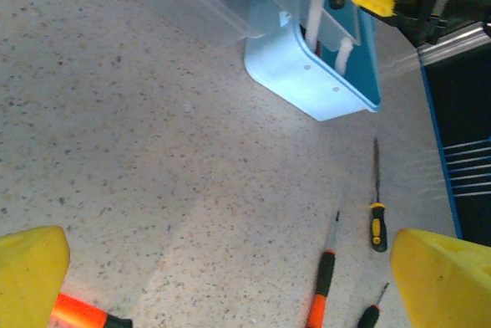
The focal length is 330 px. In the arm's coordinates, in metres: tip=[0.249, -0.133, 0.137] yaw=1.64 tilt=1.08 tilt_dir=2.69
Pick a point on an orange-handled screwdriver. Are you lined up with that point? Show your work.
Orange-handled screwdriver: pixel (74, 311)
Where the gripper would land if lowered vertically: (73, 253)
Offset right in the picture ≈ 0.002 m
Offset up in the picture ≈ -0.028 m
Picture right, in the arm's axes = (cos(yaw), sin(yaw)) = (cos(1.64), sin(1.64)) = (-0.069, 0.998)
Picture up, in the arm's axes = (-sin(yaw), cos(yaw)) = (-0.998, -0.069)
Move = offset right * picture right + offset up * picture up = 0.002 * (-0.069, 0.998) + (-0.028) * (-0.998, -0.069) = (0.028, 0.004) m
Goal = tip + move = (0.249, -0.133) + (0.028, 0.004) = (0.277, -0.129) m
Length of the move = sqrt(0.028^2 + 0.004^2) = 0.028 m
Lined up (within 0.02 m)? 0.028 >= 0.02, so no
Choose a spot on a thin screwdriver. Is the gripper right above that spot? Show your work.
Thin screwdriver: pixel (371, 315)
Where the gripper would land if lowered vertically: (73, 253)
Offset right in the picture ≈ 0.313 m
Offset up in the picture ≈ -0.054 m
Picture right, in the arm's axes = (cos(yaw), sin(yaw)) = (cos(1.64), sin(1.64)) = (-0.069, 0.998)
Picture up, in the arm's axes = (-sin(yaw), cos(yaw)) = (-0.998, -0.069)
Move = offset right * picture right + offset up * picture up = 0.313 * (-0.069, 0.998) + (-0.054) * (-0.998, -0.069) = (0.032, 0.316) m
Goal = tip + move = (0.249, -0.133) + (0.032, 0.316) = (0.281, 0.183) m
Length of the move = sqrt(0.032^2 + 0.316^2) = 0.318 m
Lined up (within 0.02 m)? 0.318 >= 0.02, so no
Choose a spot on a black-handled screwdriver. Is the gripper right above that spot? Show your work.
Black-handled screwdriver: pixel (378, 229)
Where the gripper would land if lowered vertically: (73, 253)
Offset right in the picture ≈ 0.352 m
Offset up in the picture ≈ 0.036 m
Picture right, in the arm's axes = (cos(yaw), sin(yaw)) = (cos(1.64), sin(1.64)) = (-0.069, 0.998)
Picture up, in the arm's axes = (-sin(yaw), cos(yaw)) = (-0.998, -0.069)
Move = offset right * picture right + offset up * picture up = 0.352 * (-0.069, 0.998) + 0.036 * (-0.998, -0.069) = (-0.060, 0.349) m
Goal = tip + move = (0.249, -0.133) + (-0.060, 0.349) = (0.189, 0.216) m
Length of the move = sqrt((-0.060)^2 + 0.349^2) = 0.354 m
Lined up (within 0.02 m)? 0.354 >= 0.02, so no
